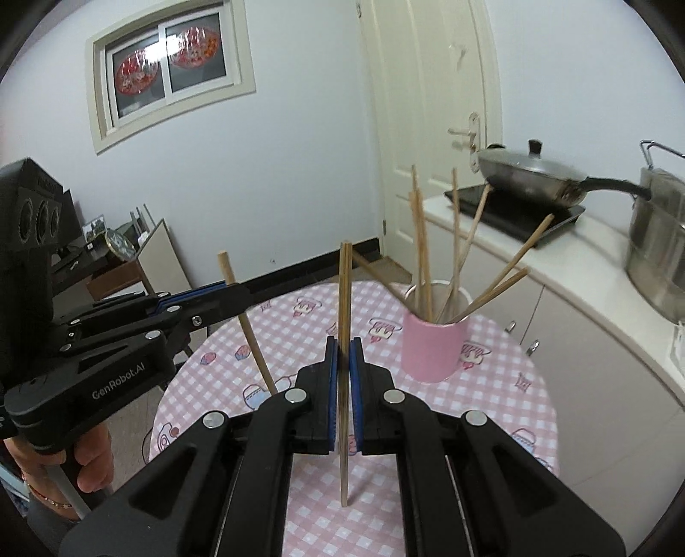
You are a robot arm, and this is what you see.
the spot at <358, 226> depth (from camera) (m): 1.879
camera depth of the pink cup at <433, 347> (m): 0.274
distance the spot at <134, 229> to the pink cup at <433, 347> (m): 1.544
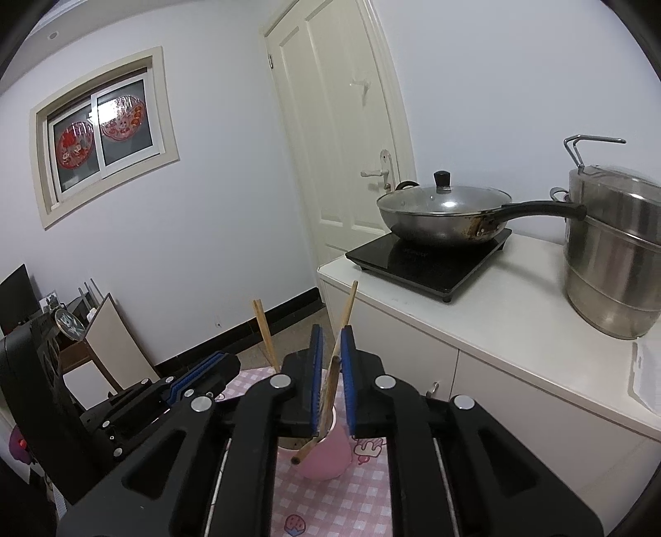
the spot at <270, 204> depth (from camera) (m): 1.607
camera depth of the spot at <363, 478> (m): 0.234
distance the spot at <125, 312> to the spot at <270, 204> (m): 1.207
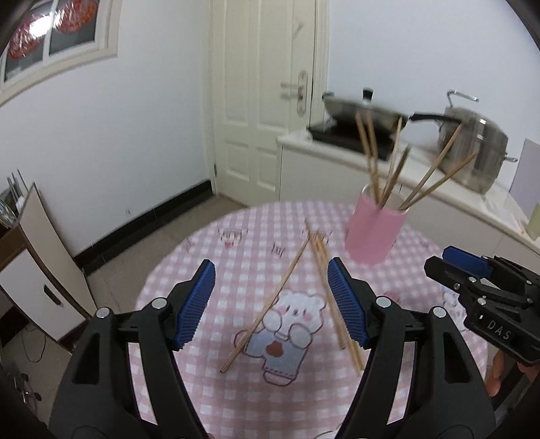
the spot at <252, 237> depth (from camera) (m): 0.363
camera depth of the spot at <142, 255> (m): 1.177
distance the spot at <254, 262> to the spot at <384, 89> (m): 0.925
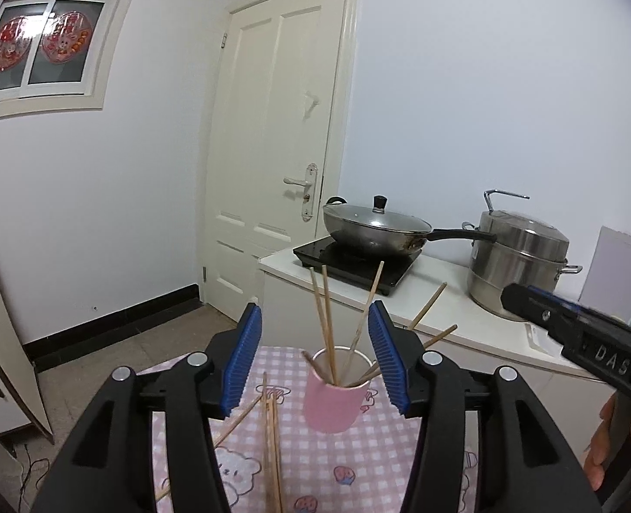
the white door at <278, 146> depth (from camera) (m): 1.175
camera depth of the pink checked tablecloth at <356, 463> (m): 0.272
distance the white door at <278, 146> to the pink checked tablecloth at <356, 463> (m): 1.218
